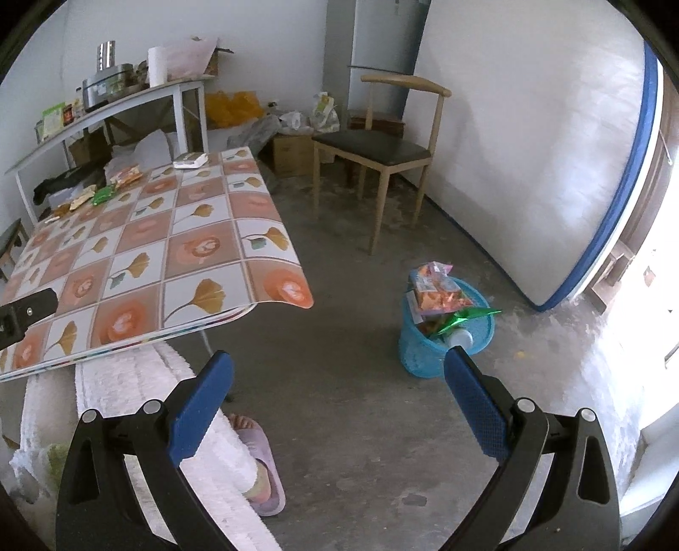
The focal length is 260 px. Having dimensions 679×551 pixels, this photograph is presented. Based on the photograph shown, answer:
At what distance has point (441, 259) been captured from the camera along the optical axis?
1087mm

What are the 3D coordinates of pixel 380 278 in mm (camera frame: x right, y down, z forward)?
(165, -4, 977)

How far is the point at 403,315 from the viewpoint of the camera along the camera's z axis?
0.590 meters

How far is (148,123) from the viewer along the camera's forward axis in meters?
1.304

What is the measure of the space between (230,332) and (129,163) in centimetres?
127.3

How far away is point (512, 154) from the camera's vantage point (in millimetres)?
858

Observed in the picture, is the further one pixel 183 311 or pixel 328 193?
pixel 328 193

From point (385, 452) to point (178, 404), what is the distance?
2.086 feet

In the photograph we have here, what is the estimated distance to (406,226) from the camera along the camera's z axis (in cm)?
124.3

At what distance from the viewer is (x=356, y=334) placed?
791 millimetres

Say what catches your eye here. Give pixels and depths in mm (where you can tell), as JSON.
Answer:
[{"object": "blue trash basket", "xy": [427, 352]}, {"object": "green wrapper", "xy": [103, 195]}, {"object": "wooden chair", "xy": [382, 148], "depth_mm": 894}, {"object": "fridge", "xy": [372, 54]}, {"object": "white mattress", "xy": [531, 148], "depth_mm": 754}]

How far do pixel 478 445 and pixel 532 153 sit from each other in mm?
1091

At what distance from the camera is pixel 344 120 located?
1.582m

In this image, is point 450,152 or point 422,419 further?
point 450,152

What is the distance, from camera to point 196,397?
75 mm

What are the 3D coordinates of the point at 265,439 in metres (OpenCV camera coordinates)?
(-0.171, 0.384, 0.523)

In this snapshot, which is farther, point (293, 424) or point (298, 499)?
point (293, 424)

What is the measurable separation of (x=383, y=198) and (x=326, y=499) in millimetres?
930
